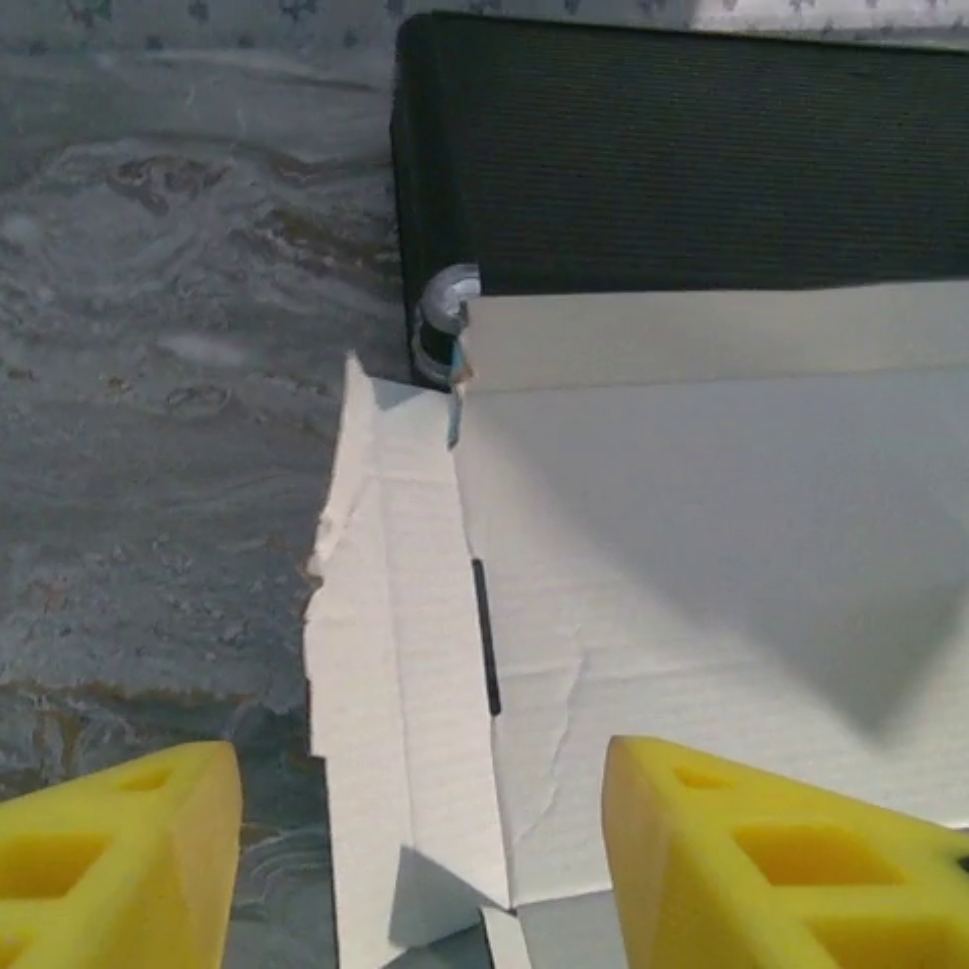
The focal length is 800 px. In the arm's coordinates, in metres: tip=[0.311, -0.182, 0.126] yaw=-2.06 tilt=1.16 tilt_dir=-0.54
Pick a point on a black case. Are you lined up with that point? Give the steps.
Black case: at (572, 160)
Going straight down, the gripper lands at: (374, 927)
Gap right in the image ≈ 0.060 m
Gap up in the image ≈ 0.234 m
Image right, in the arm's axes = (cos(yaw), sin(yaw)) = (cos(-2.06), sin(-2.06)) = (-0.470, -0.883)
Image up, in the arm's axes = (-sin(yaw), cos(yaw)) = (0.883, -0.470)
Move = gap right * image right + gap up * image up = 0.060 * (-0.470, -0.883) + 0.234 * (0.883, -0.470) = (0.178, -0.163) m
Target = tip + move = (0.311, -0.182) + (0.178, -0.163) = (0.489, -0.345) m
Distance to move = sqrt(0.178^2 + (-0.163)^2) = 0.241 m
Lined up (within 0.02 m)? 0.241 >= 0.02, so no
